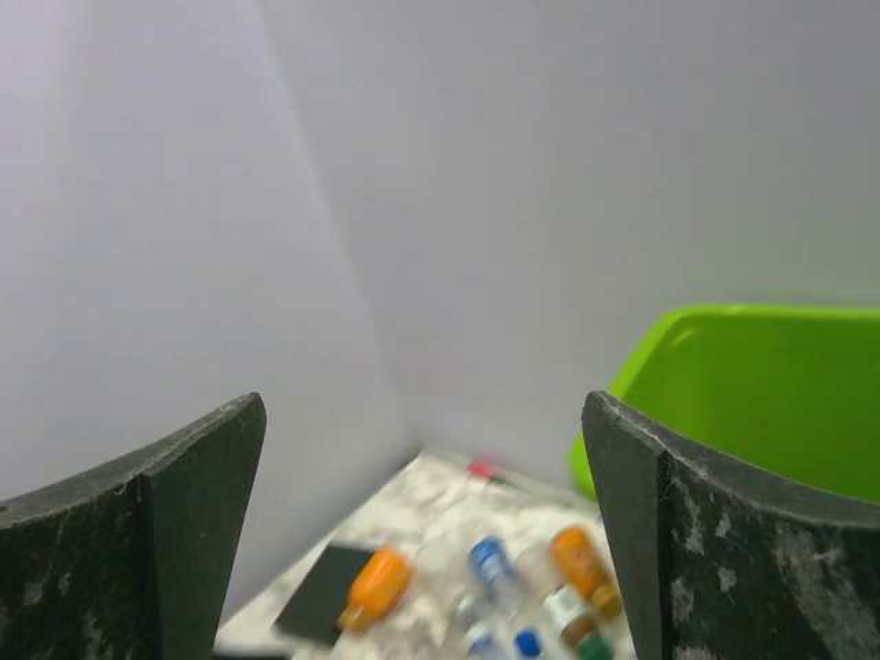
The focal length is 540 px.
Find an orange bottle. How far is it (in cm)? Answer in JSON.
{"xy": [380, 585], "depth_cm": 75.6}
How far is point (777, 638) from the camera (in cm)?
6.7
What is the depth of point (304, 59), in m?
0.828
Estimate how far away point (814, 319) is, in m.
0.493
